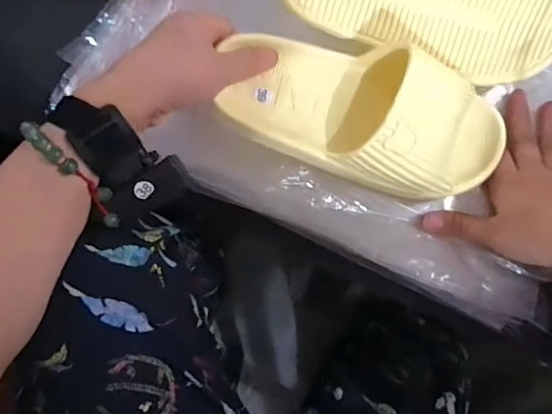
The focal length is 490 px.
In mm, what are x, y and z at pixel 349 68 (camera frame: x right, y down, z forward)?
(58, -110, 387)

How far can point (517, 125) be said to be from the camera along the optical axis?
1.374ft

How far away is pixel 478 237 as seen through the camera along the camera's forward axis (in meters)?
0.382

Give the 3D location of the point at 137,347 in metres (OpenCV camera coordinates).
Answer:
(-0.101, 0.102, 0.358)

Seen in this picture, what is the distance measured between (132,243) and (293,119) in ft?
0.501

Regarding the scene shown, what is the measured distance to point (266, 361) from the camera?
112.3cm

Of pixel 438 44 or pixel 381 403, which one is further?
pixel 381 403

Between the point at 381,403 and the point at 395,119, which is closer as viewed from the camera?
the point at 395,119

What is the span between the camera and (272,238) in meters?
1.118

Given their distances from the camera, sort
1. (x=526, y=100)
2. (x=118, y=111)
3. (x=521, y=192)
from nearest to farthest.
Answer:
(x=118, y=111) < (x=521, y=192) < (x=526, y=100)

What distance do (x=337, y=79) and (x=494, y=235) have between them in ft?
0.562

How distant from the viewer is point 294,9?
402 millimetres

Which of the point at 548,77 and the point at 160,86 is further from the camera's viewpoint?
the point at 548,77

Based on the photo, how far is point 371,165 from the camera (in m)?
0.361

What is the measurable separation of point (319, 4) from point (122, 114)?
193mm

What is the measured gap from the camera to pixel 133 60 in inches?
12.19

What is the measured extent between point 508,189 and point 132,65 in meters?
0.294

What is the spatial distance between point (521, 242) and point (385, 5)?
215 mm

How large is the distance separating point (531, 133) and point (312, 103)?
19.3 cm

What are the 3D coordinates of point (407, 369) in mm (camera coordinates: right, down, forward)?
(159, 196, 591)

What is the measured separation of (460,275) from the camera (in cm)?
38.8

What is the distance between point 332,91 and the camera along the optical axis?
0.386m

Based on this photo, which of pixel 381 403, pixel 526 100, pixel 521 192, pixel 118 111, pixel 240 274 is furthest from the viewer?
pixel 240 274
